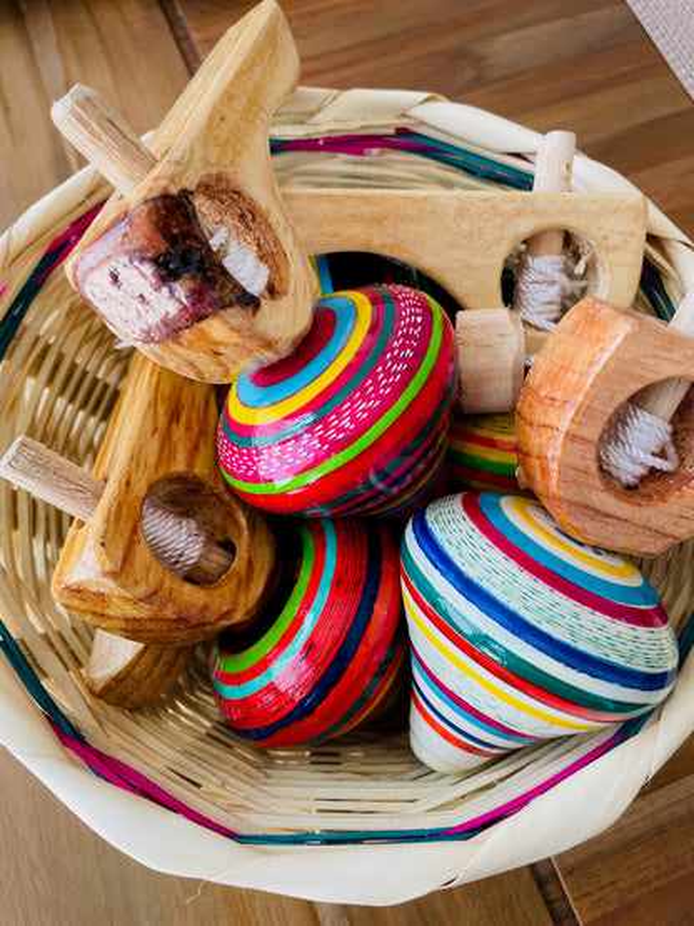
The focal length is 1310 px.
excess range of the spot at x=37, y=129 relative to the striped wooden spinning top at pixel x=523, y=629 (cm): 14.0
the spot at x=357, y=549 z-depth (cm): 31.5
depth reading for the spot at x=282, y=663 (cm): 30.5
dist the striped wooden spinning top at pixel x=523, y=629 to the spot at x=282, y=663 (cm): 6.0
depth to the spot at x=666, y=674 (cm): 28.5
